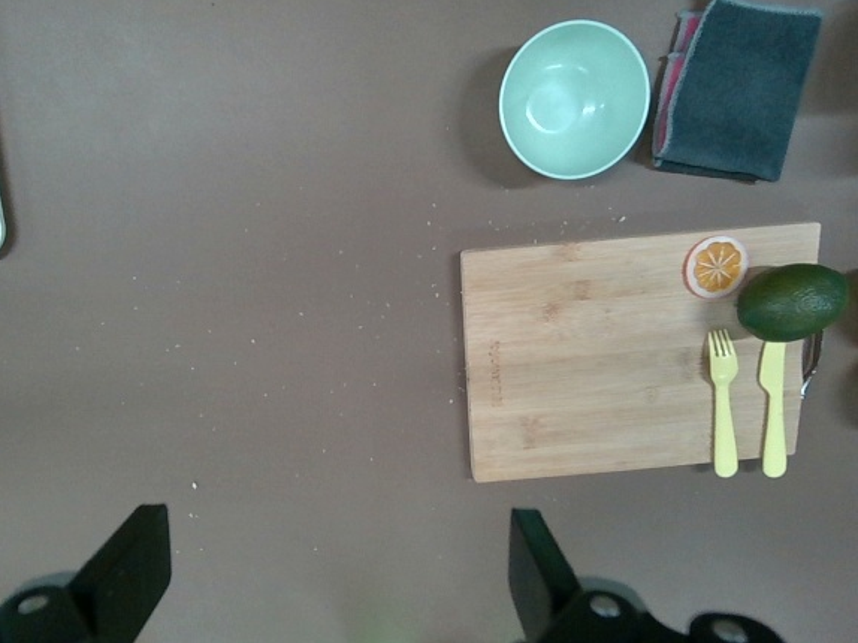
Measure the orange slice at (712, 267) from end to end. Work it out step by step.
True size ≈ 5.8 cm
Edge pixels: (685, 267), (748, 267)
Apparent size = 748 − 685 = 63 px
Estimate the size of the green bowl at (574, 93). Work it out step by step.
True size ≈ 12.0 cm
Edge pixels: (574, 20), (574, 178)
Apparent size = 178 − 20 = 158 px
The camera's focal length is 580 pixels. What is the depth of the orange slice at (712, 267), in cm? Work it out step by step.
Distance from the camera = focal length × true size ÷ apparent size = 580 × 5.8 ÷ 63 = 53.4 cm
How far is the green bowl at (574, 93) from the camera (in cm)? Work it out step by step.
Distance from the camera = focal length × true size ÷ apparent size = 580 × 12.0 ÷ 158 = 44.1 cm
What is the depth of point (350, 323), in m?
0.559
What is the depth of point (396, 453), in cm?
59.5
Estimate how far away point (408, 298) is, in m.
0.552
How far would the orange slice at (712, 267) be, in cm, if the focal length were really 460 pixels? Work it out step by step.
Distance from the camera = focal length × true size ÷ apparent size = 460 × 5.8 ÷ 63 = 42.3 cm
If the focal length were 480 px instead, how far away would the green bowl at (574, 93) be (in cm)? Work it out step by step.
Distance from the camera = focal length × true size ÷ apparent size = 480 × 12.0 ÷ 158 = 36.5 cm
